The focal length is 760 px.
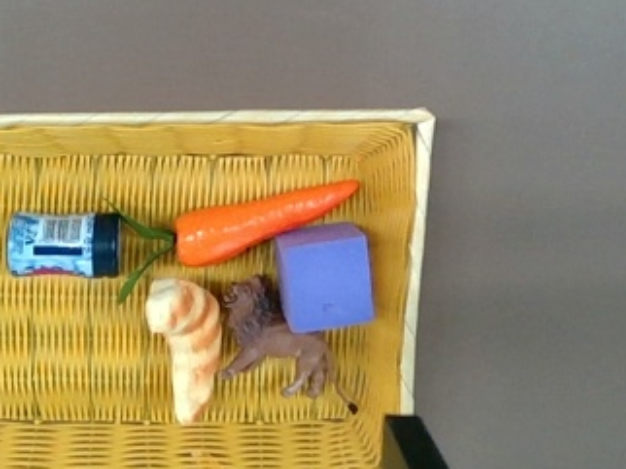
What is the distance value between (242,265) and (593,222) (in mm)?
277

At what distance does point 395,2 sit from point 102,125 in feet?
0.77

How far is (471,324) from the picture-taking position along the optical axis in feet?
2.05

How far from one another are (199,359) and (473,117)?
0.899 feet

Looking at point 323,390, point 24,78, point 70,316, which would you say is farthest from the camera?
point 323,390

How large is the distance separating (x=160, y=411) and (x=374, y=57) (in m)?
0.32

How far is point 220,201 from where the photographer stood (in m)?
0.57

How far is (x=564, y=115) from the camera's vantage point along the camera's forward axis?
0.59 metres

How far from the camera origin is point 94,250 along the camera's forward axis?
52.0cm

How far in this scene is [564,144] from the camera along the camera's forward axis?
0.60 meters

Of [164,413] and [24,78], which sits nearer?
[24,78]

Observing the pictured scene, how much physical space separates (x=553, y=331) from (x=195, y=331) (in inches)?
11.36

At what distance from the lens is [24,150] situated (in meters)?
0.53

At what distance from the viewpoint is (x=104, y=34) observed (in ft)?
1.74

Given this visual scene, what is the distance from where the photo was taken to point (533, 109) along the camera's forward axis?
59.1 cm

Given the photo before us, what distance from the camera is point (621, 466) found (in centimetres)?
67.0

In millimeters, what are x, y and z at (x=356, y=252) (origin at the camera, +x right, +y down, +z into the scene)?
(29, 11, 542)

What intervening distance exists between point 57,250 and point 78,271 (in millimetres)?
22

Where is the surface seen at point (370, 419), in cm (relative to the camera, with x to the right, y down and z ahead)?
(4.1, 14.0, 60.4)

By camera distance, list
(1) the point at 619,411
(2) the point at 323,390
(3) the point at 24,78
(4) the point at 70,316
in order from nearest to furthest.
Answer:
1. (3) the point at 24,78
2. (4) the point at 70,316
3. (2) the point at 323,390
4. (1) the point at 619,411

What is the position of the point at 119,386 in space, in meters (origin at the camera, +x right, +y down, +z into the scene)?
(-0.154, 0.120, 0.596)

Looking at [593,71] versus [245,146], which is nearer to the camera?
[245,146]

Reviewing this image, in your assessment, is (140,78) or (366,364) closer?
(140,78)
